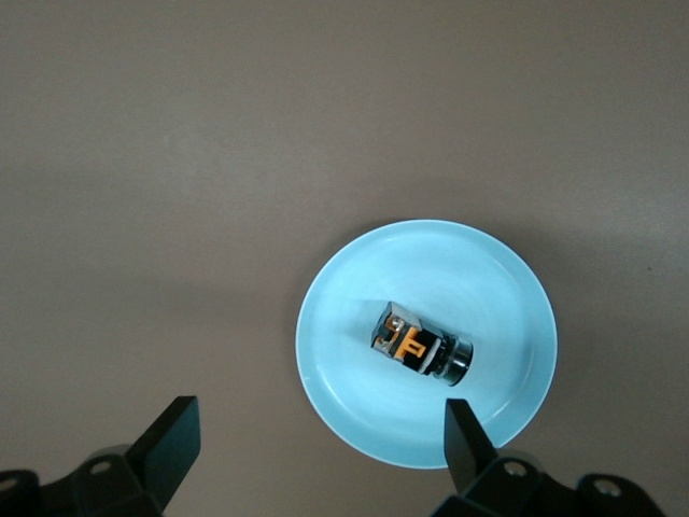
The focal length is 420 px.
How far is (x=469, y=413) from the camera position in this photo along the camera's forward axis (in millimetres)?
137

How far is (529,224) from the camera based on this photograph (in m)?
0.300

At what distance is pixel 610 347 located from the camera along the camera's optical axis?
1.003ft

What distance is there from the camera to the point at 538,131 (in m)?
0.291

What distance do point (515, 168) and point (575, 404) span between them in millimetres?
183

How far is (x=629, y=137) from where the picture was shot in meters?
0.287

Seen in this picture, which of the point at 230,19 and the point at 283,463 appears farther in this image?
the point at 283,463

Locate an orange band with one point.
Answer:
(421, 348)

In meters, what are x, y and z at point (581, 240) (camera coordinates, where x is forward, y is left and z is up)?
(0.298, -0.168, 0.016)

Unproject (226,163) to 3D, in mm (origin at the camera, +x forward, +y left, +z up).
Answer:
(314, 91, 75)

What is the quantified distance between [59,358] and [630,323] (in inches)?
17.79

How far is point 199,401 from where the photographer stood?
340 mm

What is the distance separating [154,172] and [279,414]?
214 mm

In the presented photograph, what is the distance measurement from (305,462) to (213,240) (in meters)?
0.194

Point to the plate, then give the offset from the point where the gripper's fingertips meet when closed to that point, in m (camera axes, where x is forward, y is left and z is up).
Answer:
(345, 312), offset (0.153, -0.008, 0.025)

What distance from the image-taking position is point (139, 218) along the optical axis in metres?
0.325

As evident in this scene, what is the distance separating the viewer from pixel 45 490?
10.2cm

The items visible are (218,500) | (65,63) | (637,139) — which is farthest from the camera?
(218,500)

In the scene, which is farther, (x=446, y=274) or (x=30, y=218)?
(x=30, y=218)
